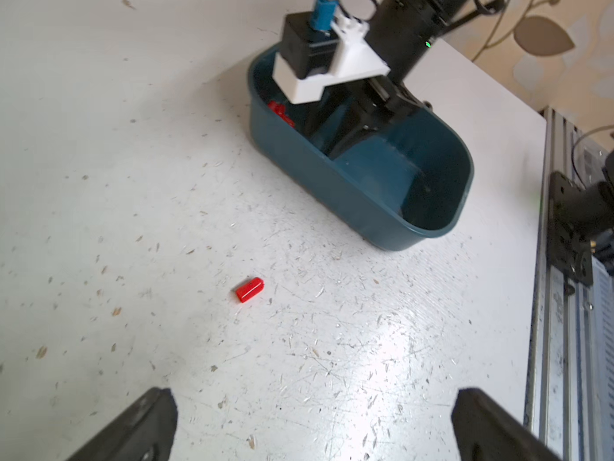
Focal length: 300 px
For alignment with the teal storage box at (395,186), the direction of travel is right.
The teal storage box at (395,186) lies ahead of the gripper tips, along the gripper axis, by 28.8cm.
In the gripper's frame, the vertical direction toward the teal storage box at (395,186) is down.
